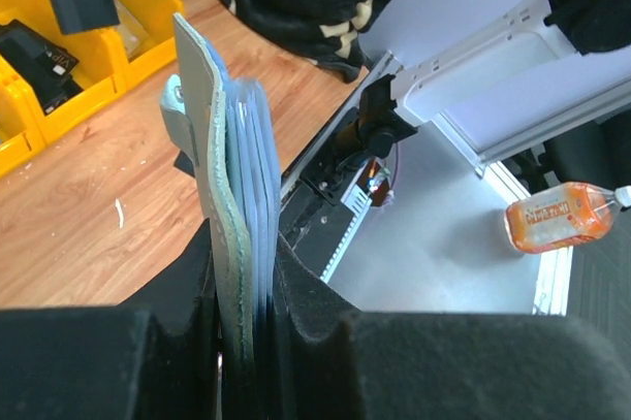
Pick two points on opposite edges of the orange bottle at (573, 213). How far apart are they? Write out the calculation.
Actual size ≈ 10.5 cm
Opposite edges: (565, 183), (581, 243)
Size in pixels = sqrt((581 - 565)^2 + (243 - 183)^2) = 62 px
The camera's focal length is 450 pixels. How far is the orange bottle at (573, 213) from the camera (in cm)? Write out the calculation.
Depth = focal length * actual size / size in pixels = 450 * 10.5 / 62 = 76.2 cm
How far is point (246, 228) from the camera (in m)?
0.11
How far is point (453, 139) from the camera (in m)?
0.89
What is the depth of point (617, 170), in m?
2.14
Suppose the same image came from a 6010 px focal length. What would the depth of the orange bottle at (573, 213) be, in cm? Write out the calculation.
Depth = focal length * actual size / size in pixels = 6010 * 10.5 / 62 = 1017.8 cm
